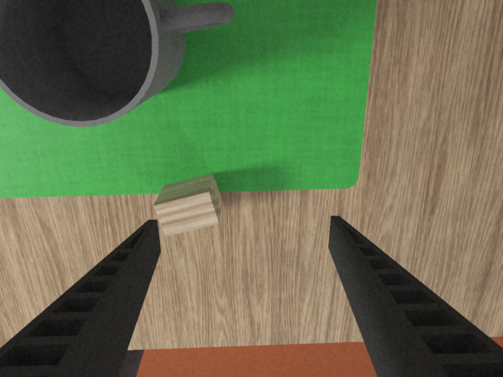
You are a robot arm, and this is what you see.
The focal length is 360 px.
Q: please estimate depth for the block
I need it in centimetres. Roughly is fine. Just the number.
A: 26
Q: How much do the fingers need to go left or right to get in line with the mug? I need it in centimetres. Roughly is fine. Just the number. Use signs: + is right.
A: -10
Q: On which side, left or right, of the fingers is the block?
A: left
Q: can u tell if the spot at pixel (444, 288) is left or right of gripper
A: right
